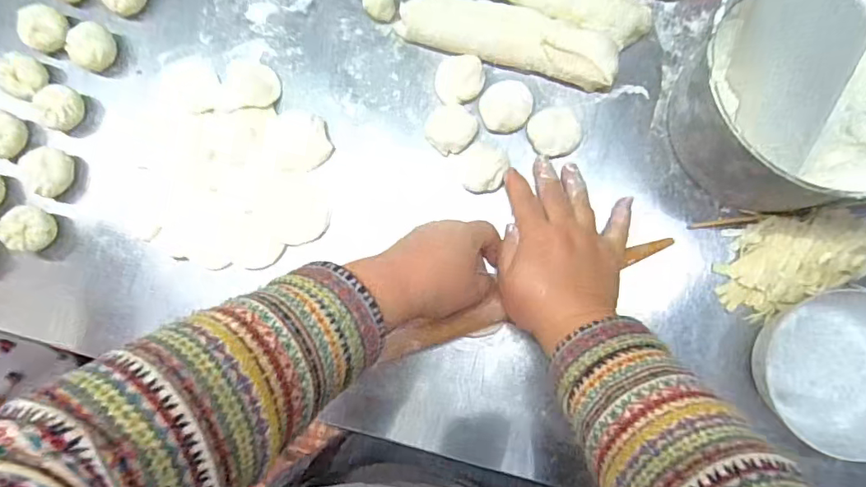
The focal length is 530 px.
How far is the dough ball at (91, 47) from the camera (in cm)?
49.7
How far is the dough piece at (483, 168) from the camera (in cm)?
45.7
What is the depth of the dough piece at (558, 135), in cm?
45.0
